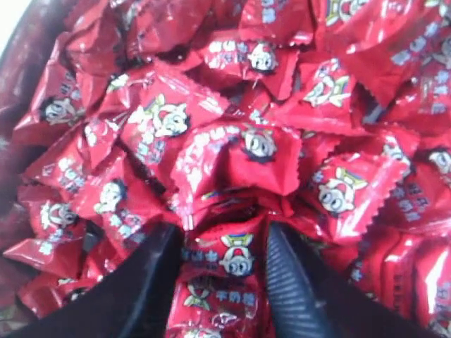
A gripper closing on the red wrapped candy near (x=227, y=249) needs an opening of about 18 mm.
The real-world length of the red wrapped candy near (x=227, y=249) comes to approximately 25 mm.
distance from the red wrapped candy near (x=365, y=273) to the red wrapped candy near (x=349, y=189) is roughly 29 mm
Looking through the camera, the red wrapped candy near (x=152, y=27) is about 117 mm away.
